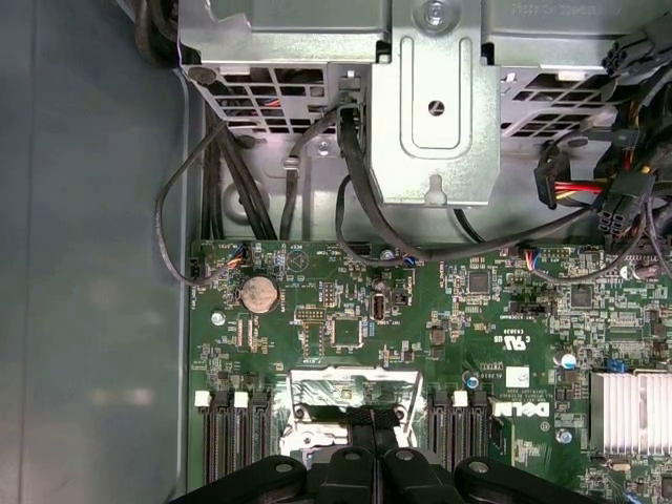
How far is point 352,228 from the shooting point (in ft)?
0.81

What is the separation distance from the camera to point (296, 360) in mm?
232

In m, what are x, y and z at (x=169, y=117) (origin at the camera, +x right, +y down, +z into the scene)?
(-0.085, -0.071, 0.210)

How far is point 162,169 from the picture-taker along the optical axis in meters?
0.20

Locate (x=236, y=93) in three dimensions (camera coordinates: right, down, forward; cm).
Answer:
(-4.4, -7.3, 18.6)

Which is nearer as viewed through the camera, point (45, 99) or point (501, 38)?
point (45, 99)

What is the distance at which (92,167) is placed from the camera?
0.15 meters

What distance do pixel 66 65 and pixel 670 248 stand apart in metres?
0.30

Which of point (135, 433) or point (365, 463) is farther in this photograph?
point (135, 433)

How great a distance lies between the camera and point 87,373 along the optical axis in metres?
0.14

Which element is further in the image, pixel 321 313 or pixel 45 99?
pixel 321 313

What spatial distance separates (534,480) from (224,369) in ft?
0.57

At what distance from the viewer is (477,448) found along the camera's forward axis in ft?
0.75

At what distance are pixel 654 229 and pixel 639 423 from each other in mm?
105

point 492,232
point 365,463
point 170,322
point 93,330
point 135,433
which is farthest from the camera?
point 492,232

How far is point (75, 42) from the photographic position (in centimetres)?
13.6

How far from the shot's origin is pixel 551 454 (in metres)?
0.23

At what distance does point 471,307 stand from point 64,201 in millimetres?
198

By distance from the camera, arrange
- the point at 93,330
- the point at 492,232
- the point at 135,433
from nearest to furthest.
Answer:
the point at 93,330 < the point at 135,433 < the point at 492,232

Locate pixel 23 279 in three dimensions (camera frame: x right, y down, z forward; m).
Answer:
(-0.086, 0.006, 0.114)

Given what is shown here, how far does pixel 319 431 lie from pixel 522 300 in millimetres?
133

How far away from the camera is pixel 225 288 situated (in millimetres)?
233
